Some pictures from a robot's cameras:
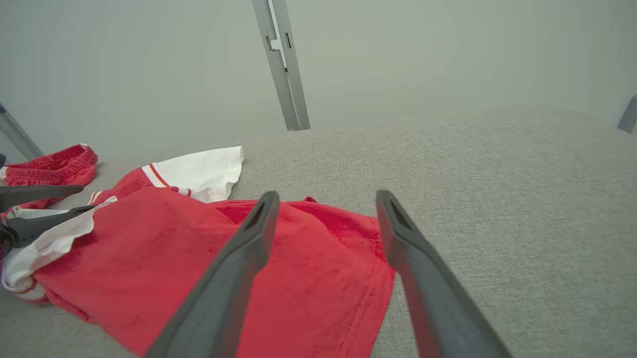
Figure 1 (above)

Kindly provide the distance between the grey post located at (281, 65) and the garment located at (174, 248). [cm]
59.6
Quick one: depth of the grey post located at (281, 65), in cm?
67.0
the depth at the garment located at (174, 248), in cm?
20.1
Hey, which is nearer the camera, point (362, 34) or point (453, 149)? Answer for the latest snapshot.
point (453, 149)
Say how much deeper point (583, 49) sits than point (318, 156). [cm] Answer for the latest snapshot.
23.7
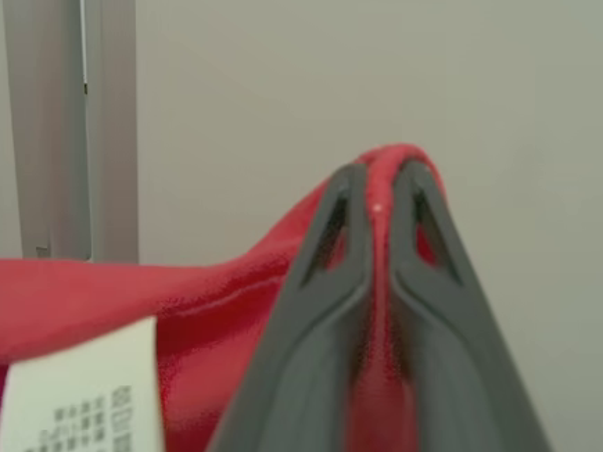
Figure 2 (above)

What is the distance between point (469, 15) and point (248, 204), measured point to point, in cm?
16.0
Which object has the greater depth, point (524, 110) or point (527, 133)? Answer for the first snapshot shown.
point (524, 110)
